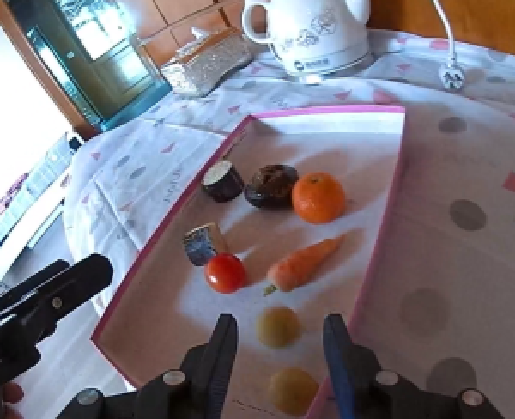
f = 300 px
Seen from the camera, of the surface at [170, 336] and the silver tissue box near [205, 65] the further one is the silver tissue box near [205, 65].
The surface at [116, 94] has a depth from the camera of 375.5 centimetres.
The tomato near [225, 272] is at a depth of 20.0 centimetres.
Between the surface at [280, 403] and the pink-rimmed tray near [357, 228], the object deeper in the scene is the pink-rimmed tray near [357, 228].
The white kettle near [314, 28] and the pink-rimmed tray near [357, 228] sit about 30.4 centimetres from each other.
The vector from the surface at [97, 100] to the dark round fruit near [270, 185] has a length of 442.1 centimetres.
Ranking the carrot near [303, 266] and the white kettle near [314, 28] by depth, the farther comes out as the white kettle.
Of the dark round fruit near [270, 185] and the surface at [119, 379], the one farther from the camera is the surface at [119, 379].
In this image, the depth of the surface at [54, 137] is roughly 209.6 centimetres.
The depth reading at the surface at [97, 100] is 363.0 centimetres.
